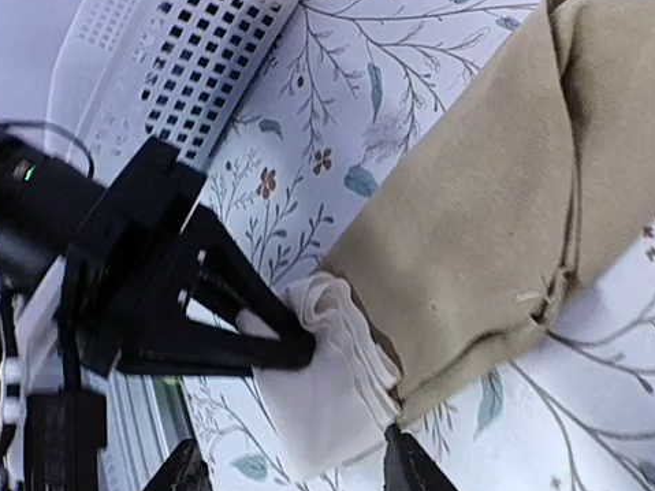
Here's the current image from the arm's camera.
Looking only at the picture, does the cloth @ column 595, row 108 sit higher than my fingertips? Yes.
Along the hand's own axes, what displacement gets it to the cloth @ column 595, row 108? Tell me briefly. Shift 9.5 centimeters to the right, 6.6 centimeters up and 6.2 centimeters forward.
